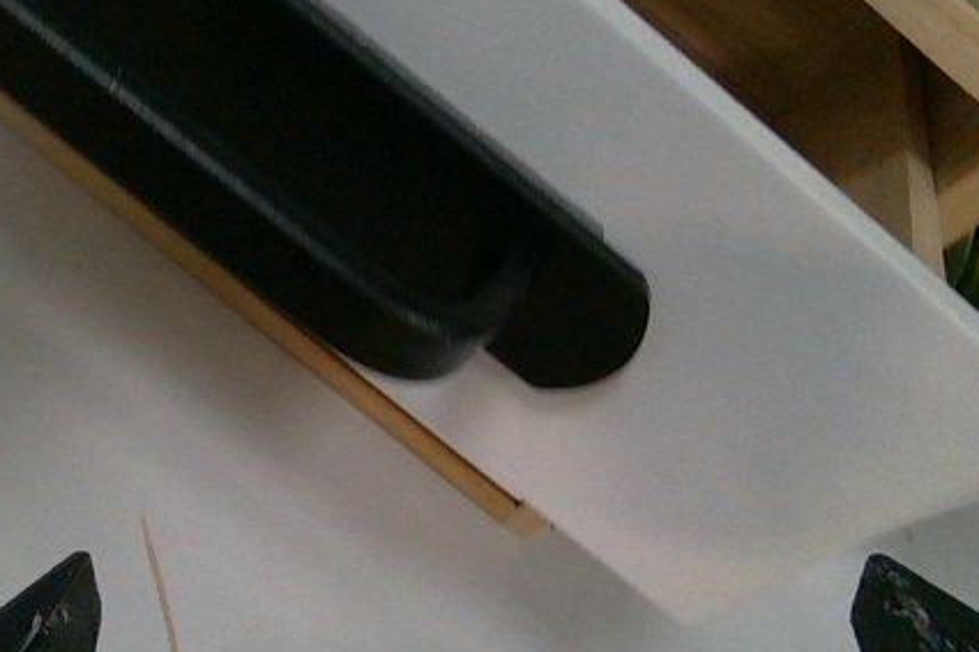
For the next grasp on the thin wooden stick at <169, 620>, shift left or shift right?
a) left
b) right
a

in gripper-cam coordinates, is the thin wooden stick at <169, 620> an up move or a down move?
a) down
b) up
a

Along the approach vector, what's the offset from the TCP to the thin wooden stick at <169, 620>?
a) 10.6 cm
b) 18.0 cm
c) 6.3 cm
a

